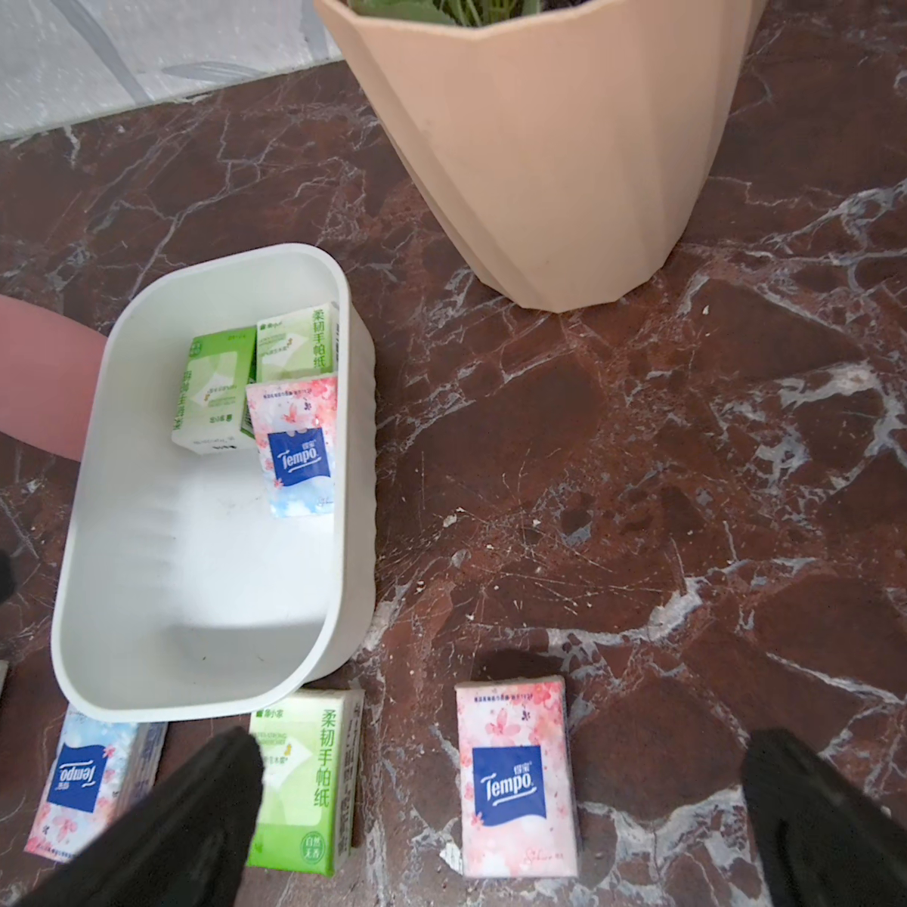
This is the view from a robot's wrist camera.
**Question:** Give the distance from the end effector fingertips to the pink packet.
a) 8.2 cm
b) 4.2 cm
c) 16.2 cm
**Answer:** c) 16.2 cm

